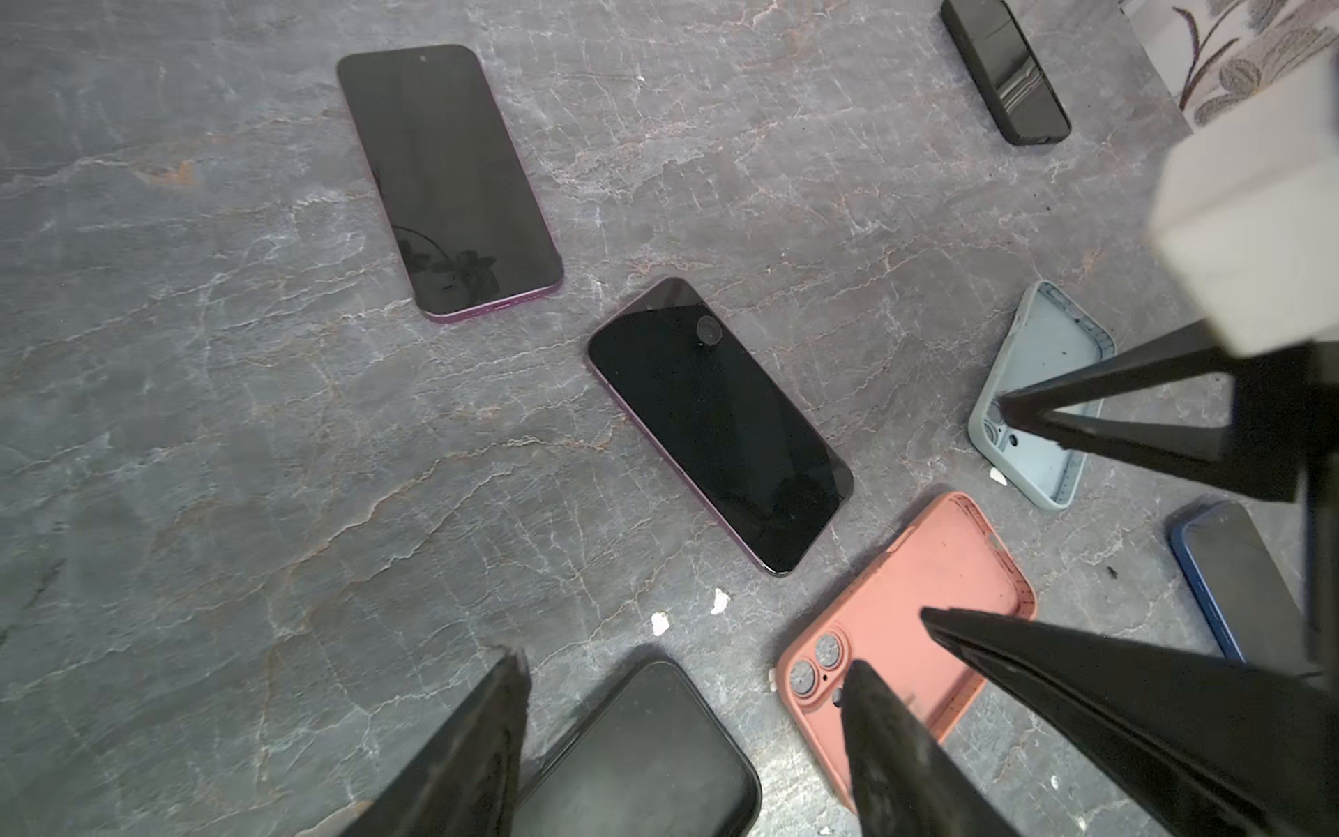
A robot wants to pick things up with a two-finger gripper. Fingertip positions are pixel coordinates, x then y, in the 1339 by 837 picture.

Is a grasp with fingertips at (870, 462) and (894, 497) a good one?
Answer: No

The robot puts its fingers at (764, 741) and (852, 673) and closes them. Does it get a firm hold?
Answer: Yes

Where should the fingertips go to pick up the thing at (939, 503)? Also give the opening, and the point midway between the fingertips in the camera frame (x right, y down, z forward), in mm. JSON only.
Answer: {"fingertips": [[856, 543], [886, 590]], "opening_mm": 26, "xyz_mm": [96, 74, 241]}

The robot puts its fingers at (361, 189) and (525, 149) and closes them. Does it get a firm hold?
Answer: Yes

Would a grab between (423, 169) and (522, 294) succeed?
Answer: No

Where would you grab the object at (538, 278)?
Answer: [[356, 197], [536, 165]]

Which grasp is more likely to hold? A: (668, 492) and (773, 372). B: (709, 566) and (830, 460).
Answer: A

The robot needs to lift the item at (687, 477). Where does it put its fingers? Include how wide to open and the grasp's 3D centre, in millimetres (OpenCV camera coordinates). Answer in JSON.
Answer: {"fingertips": [[659, 484], [773, 370]], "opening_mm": 90, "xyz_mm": [19, 5, 244]}

